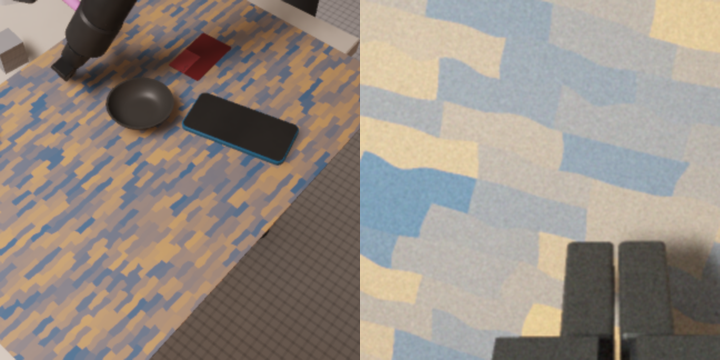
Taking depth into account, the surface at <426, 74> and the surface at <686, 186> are 61 mm apart.
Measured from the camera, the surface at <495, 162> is 135 mm away.
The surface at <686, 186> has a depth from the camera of 124 mm.
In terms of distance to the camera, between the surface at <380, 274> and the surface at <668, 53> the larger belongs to the surface at <380, 274>.
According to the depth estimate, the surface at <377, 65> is 138 mm from the camera.
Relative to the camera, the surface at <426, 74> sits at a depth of 135 mm.
